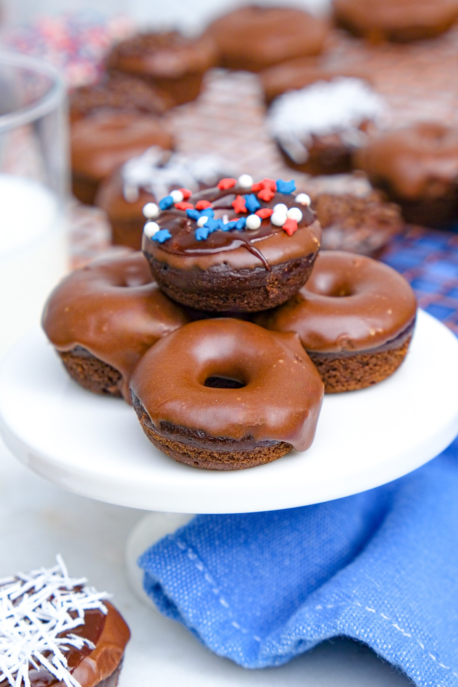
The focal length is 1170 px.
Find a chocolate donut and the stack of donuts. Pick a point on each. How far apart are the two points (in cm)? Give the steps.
Chocolate donut: at (226, 395), depth ≈ 44.6 cm
Stack of donuts: at (229, 323), depth ≈ 47.3 cm
Offset in the image plane ≈ 2.8 cm
Depth offset = 47.3 - 44.6 = 2.7 cm
Total distance = √(offset in the image plane² + depth offset²) = √(2.8² + 2.7²) = 3.9 cm
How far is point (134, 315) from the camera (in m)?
0.49
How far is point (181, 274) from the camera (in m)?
0.47
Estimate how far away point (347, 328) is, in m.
0.49
